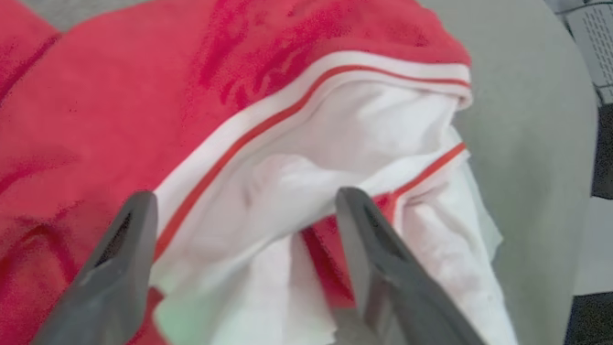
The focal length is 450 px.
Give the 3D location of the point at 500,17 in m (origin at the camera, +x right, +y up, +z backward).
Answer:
(0.153, 0.123, -0.369)

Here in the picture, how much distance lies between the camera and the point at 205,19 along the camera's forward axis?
0.196 meters

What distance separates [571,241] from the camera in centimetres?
32.1

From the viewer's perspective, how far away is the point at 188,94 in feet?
0.586

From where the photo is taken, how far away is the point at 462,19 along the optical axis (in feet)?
1.091

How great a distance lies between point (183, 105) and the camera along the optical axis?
17.6 centimetres

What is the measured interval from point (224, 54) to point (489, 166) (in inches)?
7.24

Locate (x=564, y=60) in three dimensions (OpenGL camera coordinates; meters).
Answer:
(0.218, 0.096, -0.405)

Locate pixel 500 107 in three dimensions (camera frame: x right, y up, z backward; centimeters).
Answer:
(13.0, 4.5, -32.2)

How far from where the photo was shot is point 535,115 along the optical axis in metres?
0.346

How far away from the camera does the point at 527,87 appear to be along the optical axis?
35.4 cm

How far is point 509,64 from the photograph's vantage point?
350 mm

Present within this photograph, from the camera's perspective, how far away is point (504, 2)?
382 millimetres
